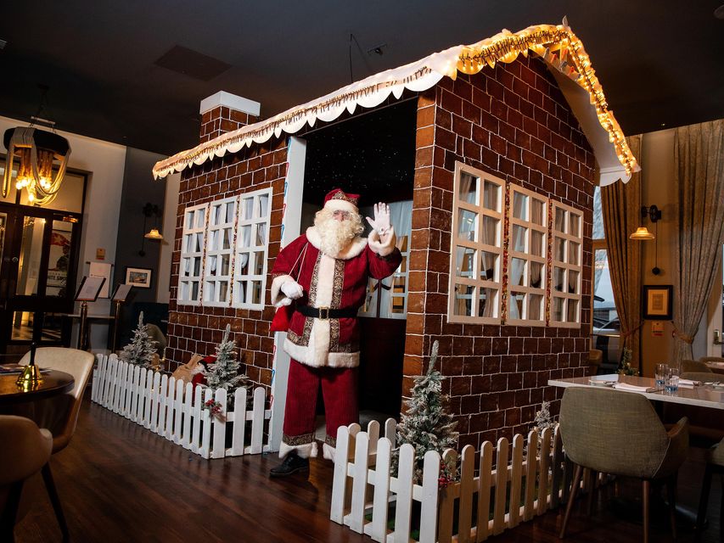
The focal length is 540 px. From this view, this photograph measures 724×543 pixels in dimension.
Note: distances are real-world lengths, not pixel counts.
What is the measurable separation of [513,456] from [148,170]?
9152 millimetres

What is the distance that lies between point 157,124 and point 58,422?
655 centimetres

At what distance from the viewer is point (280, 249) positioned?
14.2ft

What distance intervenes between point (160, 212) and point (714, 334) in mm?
9401

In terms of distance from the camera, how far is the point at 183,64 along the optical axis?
6130mm

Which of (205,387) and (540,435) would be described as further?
(205,387)

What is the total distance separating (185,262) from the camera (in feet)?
18.5

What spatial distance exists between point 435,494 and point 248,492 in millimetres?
1345

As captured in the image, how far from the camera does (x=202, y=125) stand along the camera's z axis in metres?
5.94

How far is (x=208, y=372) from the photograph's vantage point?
14.3 feet

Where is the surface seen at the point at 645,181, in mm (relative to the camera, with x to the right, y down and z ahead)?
(4312, -1362, 8115)

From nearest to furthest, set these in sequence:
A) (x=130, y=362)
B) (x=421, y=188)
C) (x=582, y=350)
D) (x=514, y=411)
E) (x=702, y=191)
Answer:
(x=421, y=188) < (x=514, y=411) < (x=582, y=350) < (x=130, y=362) < (x=702, y=191)

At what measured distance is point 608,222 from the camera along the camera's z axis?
8.40 metres

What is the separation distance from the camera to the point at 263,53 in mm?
5720

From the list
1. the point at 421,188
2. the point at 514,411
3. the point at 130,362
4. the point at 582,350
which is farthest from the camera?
the point at 130,362

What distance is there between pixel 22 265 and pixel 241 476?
7638mm

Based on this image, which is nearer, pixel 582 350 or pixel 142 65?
pixel 582 350

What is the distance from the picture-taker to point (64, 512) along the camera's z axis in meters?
2.88

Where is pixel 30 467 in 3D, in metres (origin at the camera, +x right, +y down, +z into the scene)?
(-1.03, 0.61, 1.73)

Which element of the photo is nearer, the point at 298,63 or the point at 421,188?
the point at 421,188

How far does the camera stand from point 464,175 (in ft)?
11.2

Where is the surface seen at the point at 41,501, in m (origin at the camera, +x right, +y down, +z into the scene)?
(-1.75, 1.26, 3.03)

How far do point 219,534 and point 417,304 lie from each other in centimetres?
157
